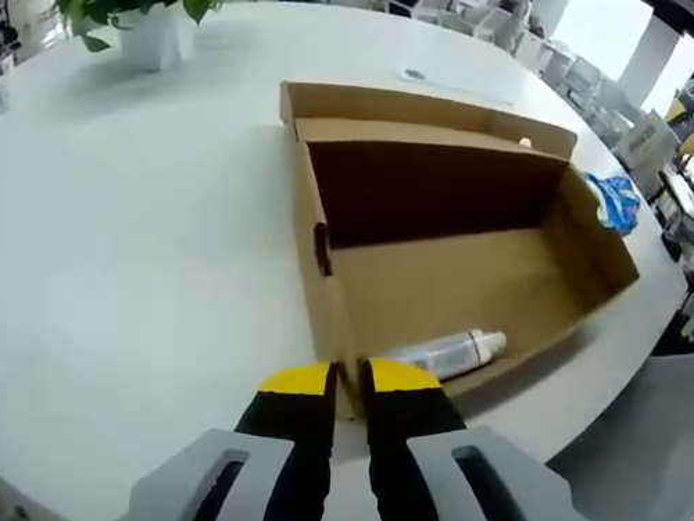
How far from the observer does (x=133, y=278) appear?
188mm

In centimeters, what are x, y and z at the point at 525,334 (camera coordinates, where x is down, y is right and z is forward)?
(7.0, 15.9, 22.4)

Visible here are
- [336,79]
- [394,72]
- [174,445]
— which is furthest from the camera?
[394,72]

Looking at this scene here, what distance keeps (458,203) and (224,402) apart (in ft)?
0.814

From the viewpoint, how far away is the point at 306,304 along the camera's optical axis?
0.209 metres

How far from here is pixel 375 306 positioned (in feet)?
0.707

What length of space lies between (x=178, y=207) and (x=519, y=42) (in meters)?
3.994

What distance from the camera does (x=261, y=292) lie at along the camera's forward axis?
0.682 ft

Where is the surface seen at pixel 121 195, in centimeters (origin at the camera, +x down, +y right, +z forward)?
(-5.7, -22.3, 22.0)

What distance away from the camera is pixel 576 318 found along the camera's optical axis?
0.241 metres

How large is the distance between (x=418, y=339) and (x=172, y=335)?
0.582 ft

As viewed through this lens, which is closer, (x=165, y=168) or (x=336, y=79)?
(x=165, y=168)

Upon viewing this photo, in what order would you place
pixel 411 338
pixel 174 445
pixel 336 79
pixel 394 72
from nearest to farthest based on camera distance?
pixel 174 445, pixel 411 338, pixel 336 79, pixel 394 72

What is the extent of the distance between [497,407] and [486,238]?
165 millimetres

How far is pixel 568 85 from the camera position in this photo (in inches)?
114.93

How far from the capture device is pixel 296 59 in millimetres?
413

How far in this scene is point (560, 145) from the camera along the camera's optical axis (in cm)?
25.7

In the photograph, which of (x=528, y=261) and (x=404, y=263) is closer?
(x=404, y=263)

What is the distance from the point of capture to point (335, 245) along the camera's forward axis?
0.236 m

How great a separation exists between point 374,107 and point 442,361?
280 millimetres

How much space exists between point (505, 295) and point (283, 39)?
595 mm

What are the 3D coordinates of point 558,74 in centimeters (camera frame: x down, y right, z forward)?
(-277.6, 331.7, 295.5)

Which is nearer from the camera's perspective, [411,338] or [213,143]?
[411,338]
